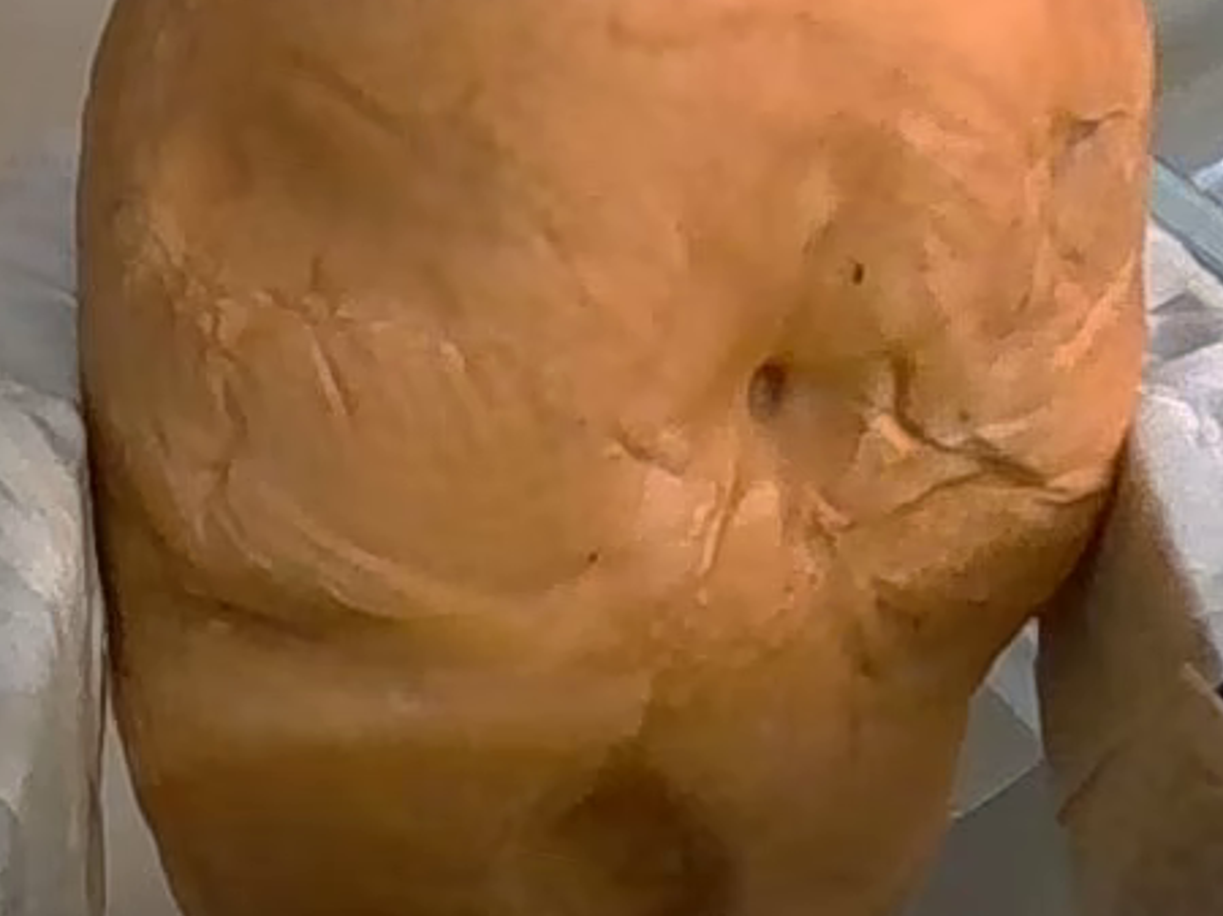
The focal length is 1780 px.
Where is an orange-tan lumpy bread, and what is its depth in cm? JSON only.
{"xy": [604, 267], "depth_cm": 9.7}
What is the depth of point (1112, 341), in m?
0.109
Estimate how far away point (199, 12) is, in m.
0.105
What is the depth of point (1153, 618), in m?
0.105
